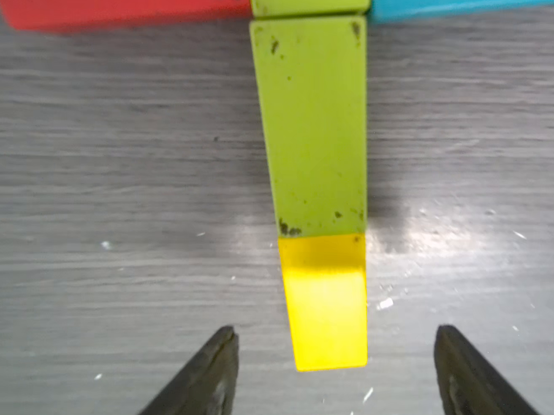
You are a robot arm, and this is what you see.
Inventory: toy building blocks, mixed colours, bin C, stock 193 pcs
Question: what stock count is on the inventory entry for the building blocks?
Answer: 193 pcs

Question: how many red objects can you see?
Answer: There is one red object, at the top left.

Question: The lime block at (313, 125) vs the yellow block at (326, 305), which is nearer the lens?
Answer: The lime block is closest.

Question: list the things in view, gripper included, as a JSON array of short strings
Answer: ["red block", "lime block", "blue block", "yellow block", "grey wood-grain surface", "black gripper fingers"]

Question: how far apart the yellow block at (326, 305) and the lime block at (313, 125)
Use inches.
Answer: roughly 2.4 in

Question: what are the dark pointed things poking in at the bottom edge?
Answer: They look like the tips of the gripper's fingers.

